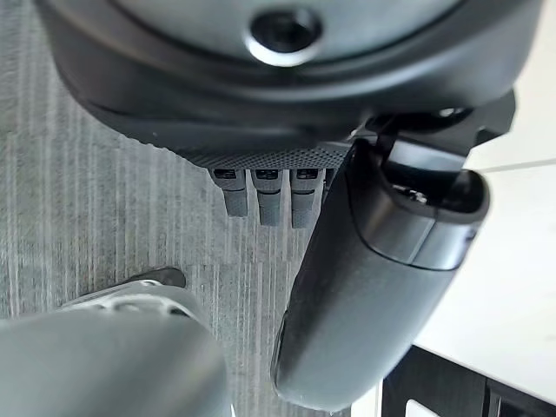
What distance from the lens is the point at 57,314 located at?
113 millimetres

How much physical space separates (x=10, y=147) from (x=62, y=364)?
0.610m

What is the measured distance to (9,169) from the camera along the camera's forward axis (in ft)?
1.559

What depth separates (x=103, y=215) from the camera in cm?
55.0

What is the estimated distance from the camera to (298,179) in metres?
0.139

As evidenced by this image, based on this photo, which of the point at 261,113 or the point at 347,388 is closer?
the point at 261,113

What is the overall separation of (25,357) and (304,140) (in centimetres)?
11.3

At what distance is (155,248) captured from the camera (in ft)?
1.955

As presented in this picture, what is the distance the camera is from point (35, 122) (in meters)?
0.485

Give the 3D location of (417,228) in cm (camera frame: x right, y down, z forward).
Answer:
(2.7, 0.2, 5.7)

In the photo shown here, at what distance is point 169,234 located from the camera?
60.6 centimetres

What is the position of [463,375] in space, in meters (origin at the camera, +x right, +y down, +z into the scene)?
(0.371, 0.339, 0.570)

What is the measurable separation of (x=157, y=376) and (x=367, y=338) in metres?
0.074

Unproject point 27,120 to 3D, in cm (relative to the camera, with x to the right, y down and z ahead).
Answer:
(-48.6, -18.1, 48.0)

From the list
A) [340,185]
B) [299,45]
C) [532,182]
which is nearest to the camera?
[299,45]

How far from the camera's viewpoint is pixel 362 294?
68 millimetres

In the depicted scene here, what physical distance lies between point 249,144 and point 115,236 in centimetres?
61.4

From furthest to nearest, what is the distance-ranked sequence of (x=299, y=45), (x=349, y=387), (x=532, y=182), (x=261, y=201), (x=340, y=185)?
(x=532, y=182) → (x=261, y=201) → (x=349, y=387) → (x=340, y=185) → (x=299, y=45)

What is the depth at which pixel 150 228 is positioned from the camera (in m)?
0.589

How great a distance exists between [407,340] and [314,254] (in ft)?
0.120

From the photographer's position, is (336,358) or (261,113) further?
(336,358)

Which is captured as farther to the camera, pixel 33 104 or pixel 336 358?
pixel 33 104

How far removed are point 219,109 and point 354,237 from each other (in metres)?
0.041
